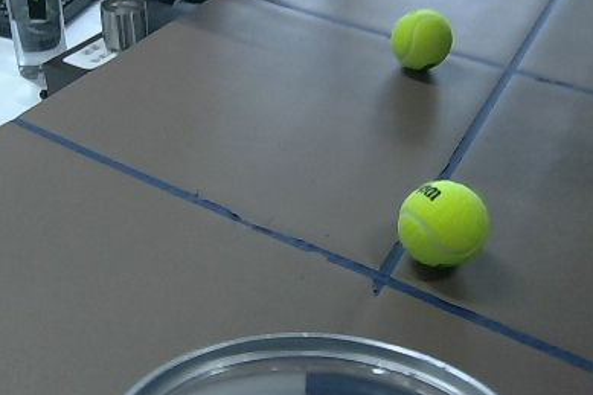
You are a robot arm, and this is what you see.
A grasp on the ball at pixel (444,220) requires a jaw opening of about 6.7 cm.
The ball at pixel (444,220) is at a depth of 52.9 cm.
